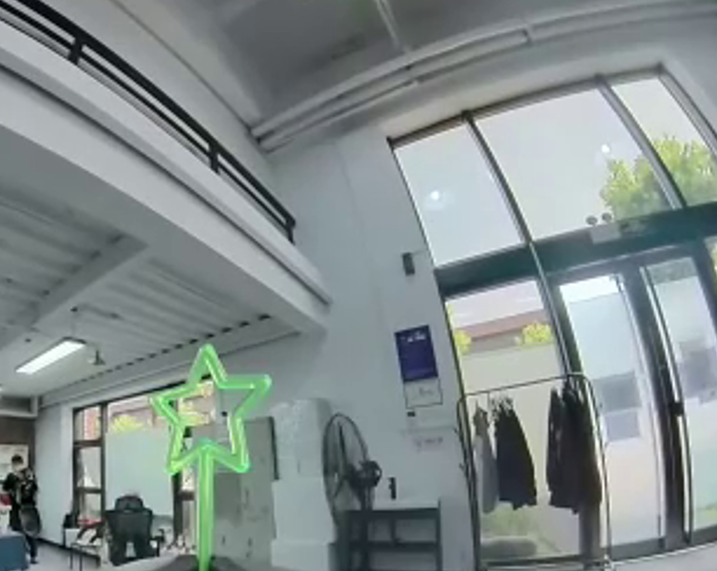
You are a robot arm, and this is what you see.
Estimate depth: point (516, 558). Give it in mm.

I'd estimate 2579mm.

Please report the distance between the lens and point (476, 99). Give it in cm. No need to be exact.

I'd say 417cm.

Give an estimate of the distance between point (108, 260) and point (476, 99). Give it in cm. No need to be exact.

Looks like 412cm.

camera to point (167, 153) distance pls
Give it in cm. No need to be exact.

It's roughly 161cm from the lens.

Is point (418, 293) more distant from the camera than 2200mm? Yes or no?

Yes.

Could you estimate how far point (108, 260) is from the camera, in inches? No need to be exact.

74in from the camera.

